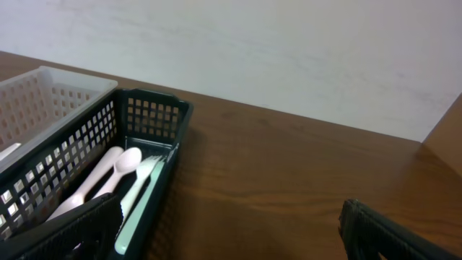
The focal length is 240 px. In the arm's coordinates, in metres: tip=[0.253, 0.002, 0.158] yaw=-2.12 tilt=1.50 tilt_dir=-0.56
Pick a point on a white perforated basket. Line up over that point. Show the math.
White perforated basket: pixel (45, 94)
Spot straight below the gripper: below the image
Error right in the image: about -0.274 m
Error up in the image: about 0.270 m
Image right, in the arm's axes = (cos(yaw), sin(yaw)) = (cos(-2.12), sin(-2.12)) = (-0.522, -0.853)
Image up, in the arm's axes = (-sin(yaw), cos(yaw)) = (0.853, -0.522)
Move = error right * image right + error up * image up = -0.274 * (-0.522, -0.853) + 0.270 * (0.853, -0.522) = (0.373, 0.093) m
New position = tip + move = (0.253, 0.002) + (0.373, 0.093) = (0.626, 0.095) m
Distance to move = sqrt(0.373^2 + 0.093^2) = 0.384 m
Lined up to begin with (within 0.02 m)? 0.384 >= 0.02, so no
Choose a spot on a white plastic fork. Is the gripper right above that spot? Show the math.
White plastic fork: pixel (146, 166)
Spot straight below the gripper: below the image
Error right in the image: about -0.094 m
Error up in the image: about 0.186 m
Image right, in the arm's axes = (cos(yaw), sin(yaw)) = (cos(-2.12), sin(-2.12)) = (-0.522, -0.853)
Image up, in the arm's axes = (-sin(yaw), cos(yaw)) = (0.853, -0.522)
Move = error right * image right + error up * image up = -0.094 * (-0.522, -0.853) + 0.186 * (0.853, -0.522) = (0.208, -0.017) m
New position = tip + move = (0.253, 0.002) + (0.208, -0.017) = (0.461, -0.015) m
Distance to move = sqrt(0.208^2 + (-0.017)^2) = 0.209 m
Lined up (within 0.02 m)? 0.209 >= 0.02, so no
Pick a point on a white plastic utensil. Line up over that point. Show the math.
White plastic utensil: pixel (128, 161)
Spot straight below the gripper: below the image
Error right in the image: about -0.120 m
Error up in the image: about 0.192 m
Image right, in the arm's axes = (cos(yaw), sin(yaw)) = (cos(-2.12), sin(-2.12)) = (-0.522, -0.853)
Image up, in the arm's axes = (-sin(yaw), cos(yaw)) = (0.853, -0.522)
Move = error right * image right + error up * image up = -0.120 * (-0.522, -0.853) + 0.192 * (0.853, -0.522) = (0.226, 0.002) m
New position = tip + move = (0.253, 0.002) + (0.226, 0.002) = (0.479, 0.004) m
Distance to move = sqrt(0.226^2 + 0.002^2) = 0.226 m
Lined up to begin with (within 0.02 m)? 0.226 >= 0.02, so no
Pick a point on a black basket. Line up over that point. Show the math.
Black basket: pixel (138, 118)
Spot straight below the gripper: below the image
Error right in the image: about -0.132 m
Error up in the image: about 0.269 m
Image right, in the arm's axes = (cos(yaw), sin(yaw)) = (cos(-2.12), sin(-2.12)) = (-0.522, -0.853)
Image up, in the arm's axes = (-sin(yaw), cos(yaw)) = (0.853, -0.522)
Move = error right * image right + error up * image up = -0.132 * (-0.522, -0.853) + 0.269 * (0.853, -0.522) = (0.298, -0.028) m
New position = tip + move = (0.253, 0.002) + (0.298, -0.028) = (0.551, -0.026) m
Distance to move = sqrt(0.298^2 + (-0.028)^2) = 0.299 m
Lined up to begin with (within 0.02 m)? 0.299 >= 0.02, so no
